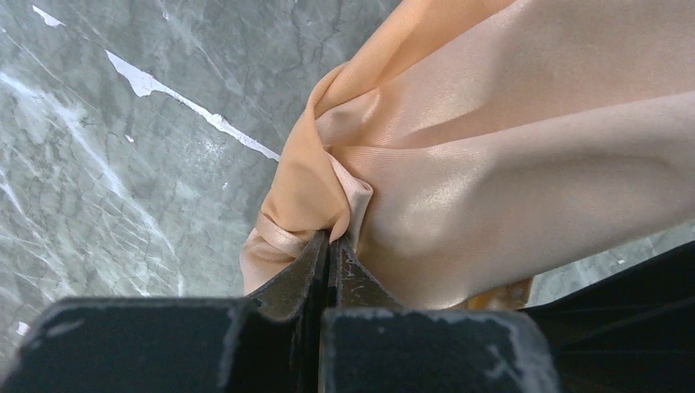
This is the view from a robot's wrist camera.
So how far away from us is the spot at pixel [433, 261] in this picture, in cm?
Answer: approx. 15.6 cm
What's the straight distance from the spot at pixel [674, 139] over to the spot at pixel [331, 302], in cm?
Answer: approx. 13.4 cm
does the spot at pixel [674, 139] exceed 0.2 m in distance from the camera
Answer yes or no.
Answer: no
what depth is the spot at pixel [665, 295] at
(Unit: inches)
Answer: approx. 3.6 in
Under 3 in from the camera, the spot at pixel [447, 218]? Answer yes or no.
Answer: no
